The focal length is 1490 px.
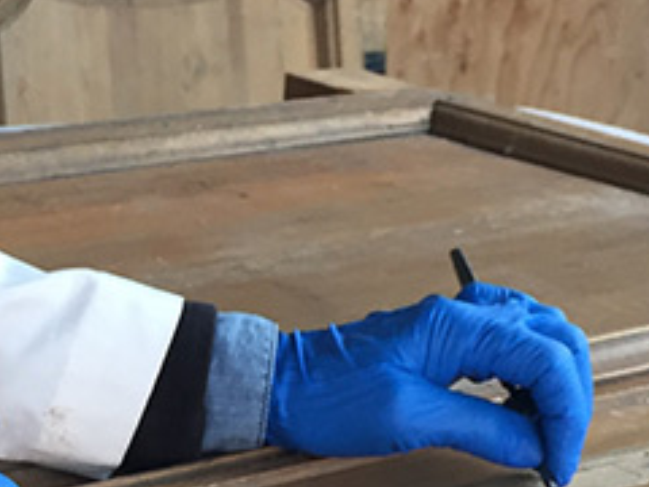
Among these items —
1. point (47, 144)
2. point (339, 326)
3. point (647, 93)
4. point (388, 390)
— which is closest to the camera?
point (388, 390)

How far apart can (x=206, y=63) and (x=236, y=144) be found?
1.54m

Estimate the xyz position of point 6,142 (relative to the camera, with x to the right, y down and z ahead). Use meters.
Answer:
(-0.33, -0.10, 1.51)

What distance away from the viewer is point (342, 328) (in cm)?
101

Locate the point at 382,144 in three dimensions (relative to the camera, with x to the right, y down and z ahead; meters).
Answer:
(0.06, -0.11, 1.68)

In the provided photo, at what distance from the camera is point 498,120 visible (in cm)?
169

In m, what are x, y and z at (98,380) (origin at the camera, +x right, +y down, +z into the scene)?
(-0.14, 0.08, 0.91)

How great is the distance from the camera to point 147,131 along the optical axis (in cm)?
159

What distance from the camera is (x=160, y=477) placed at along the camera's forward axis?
2.81 feet

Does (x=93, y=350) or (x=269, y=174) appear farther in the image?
(x=269, y=174)

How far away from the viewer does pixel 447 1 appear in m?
3.86

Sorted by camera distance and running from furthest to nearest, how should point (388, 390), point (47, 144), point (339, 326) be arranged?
point (47, 144), point (339, 326), point (388, 390)

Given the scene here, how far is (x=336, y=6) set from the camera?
10.8 feet

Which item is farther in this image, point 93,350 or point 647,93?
point 647,93

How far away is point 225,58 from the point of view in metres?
3.16

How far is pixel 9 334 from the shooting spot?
3.09ft

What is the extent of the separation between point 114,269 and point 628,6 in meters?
3.23

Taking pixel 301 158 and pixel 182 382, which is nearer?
pixel 182 382

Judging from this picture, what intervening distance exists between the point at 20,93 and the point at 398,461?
2.13 m

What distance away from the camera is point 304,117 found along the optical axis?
169 cm

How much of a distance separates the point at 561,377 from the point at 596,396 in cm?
12

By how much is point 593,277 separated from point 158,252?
13.9 inches

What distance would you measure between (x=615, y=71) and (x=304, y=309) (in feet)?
10.7
